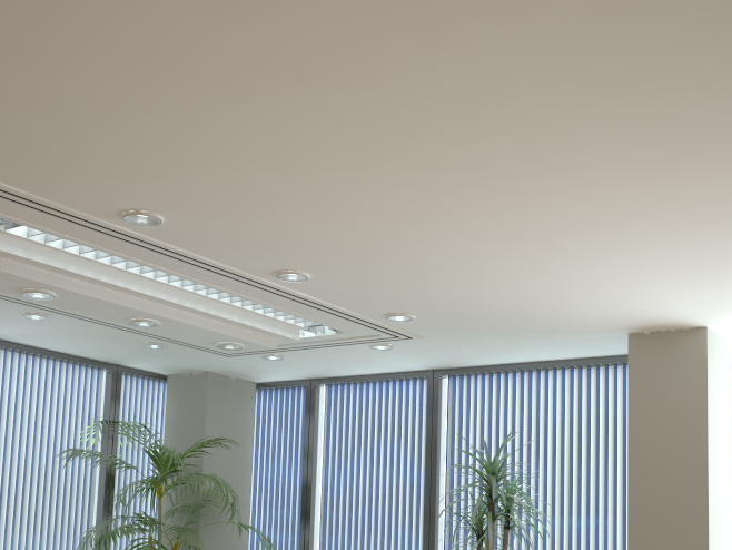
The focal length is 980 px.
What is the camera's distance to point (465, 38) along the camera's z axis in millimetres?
3477

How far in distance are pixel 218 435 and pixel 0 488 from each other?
2.35 meters

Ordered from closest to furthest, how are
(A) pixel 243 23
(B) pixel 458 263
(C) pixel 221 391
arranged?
(A) pixel 243 23, (B) pixel 458 263, (C) pixel 221 391

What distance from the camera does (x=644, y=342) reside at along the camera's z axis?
7778 mm

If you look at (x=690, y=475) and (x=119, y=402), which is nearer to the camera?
(x=690, y=475)

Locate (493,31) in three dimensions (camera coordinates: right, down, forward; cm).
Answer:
(42, -80, 343)

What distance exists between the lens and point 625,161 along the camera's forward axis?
4485mm

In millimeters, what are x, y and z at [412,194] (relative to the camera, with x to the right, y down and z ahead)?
(224, -388, 4945)

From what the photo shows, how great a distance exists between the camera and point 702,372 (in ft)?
24.5

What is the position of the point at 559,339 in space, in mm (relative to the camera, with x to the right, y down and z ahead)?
(1584, 532, 8151)

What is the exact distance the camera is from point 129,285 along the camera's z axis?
258 inches

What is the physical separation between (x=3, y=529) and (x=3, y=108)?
590cm

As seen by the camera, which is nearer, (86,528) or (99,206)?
(99,206)

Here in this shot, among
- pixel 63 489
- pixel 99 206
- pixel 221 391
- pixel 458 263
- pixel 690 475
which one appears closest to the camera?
pixel 99 206

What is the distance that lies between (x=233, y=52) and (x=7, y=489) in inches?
261

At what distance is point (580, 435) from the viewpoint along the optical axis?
351 inches

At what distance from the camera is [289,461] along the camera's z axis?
35.0ft

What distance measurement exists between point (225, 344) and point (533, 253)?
2920 millimetres

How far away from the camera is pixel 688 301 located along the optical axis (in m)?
6.82

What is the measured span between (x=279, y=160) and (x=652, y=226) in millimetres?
2061

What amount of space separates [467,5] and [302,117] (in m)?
1.04

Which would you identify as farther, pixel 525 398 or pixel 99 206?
pixel 525 398

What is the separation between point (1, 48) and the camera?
11.8ft
